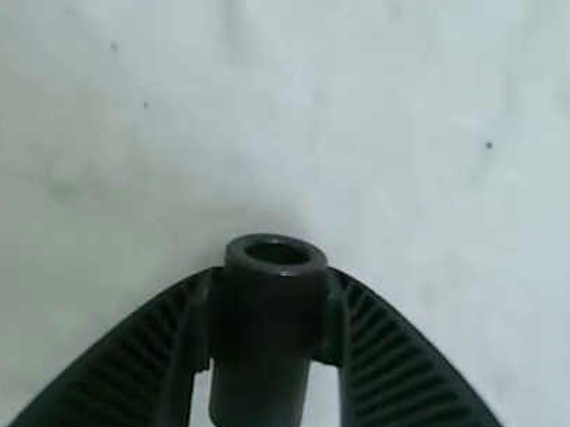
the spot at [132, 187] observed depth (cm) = 12.5
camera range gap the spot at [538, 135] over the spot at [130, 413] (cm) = 3.5
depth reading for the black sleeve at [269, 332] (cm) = 11.1
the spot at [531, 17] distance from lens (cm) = 11.8
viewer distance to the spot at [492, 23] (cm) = 11.8
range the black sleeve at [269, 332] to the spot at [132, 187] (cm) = 4.0
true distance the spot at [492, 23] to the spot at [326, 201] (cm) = 4.6
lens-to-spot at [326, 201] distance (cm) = 12.6
